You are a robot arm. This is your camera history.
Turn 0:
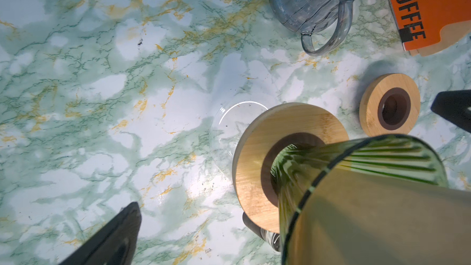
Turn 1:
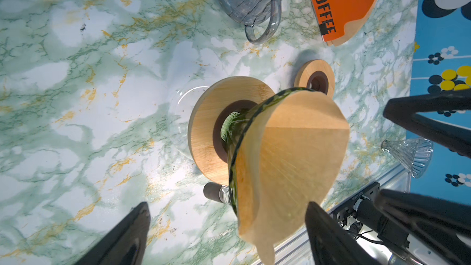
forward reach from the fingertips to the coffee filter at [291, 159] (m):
0.054
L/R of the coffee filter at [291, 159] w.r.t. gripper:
right
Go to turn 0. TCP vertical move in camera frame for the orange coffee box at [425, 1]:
up
